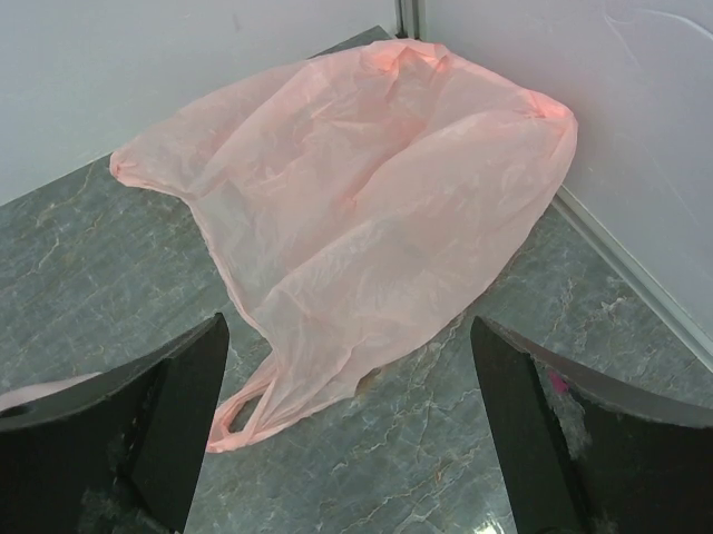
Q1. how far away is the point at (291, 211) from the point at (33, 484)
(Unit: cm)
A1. 35.1 cm

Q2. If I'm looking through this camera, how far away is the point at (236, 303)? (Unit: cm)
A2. 34.6 cm

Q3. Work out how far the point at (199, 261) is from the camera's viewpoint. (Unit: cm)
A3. 45.4 cm

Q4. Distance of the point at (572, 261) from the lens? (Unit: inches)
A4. 15.1 in

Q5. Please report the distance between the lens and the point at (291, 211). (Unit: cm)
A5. 40.1 cm

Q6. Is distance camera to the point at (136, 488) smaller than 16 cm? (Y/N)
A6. Y

